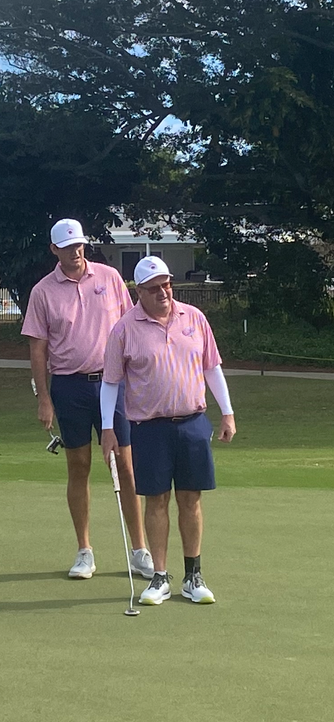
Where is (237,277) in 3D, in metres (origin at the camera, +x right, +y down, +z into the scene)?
(2.05, -2.43, 34.73)

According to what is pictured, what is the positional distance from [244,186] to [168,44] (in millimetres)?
4416

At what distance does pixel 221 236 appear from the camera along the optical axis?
34.6 m

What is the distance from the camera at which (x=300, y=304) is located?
31684mm

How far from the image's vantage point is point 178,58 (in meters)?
30.3

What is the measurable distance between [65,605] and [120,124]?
89.7 feet

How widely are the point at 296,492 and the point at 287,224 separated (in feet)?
78.9

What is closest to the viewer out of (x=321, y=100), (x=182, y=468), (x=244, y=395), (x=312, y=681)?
(x=312, y=681)

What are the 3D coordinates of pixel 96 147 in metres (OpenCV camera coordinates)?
(-1.85, -5.63, 31.22)

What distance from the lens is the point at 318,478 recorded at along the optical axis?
34.9ft

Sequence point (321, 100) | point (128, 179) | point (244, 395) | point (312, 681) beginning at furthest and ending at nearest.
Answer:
point (128, 179), point (321, 100), point (244, 395), point (312, 681)

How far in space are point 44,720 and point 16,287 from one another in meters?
31.2

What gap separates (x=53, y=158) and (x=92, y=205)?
3.49m

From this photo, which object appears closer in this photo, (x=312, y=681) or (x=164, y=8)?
(x=312, y=681)

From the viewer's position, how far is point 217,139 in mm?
30590

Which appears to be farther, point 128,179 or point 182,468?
point 128,179

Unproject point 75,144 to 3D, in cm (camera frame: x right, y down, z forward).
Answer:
(-239, -563, 3077)

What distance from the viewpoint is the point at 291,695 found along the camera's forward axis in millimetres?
4404

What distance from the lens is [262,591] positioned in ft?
19.6

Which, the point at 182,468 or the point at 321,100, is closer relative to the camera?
the point at 182,468

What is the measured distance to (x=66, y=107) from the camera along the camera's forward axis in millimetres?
31609

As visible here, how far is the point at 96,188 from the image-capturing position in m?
33.9

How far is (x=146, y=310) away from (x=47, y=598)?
154 centimetres
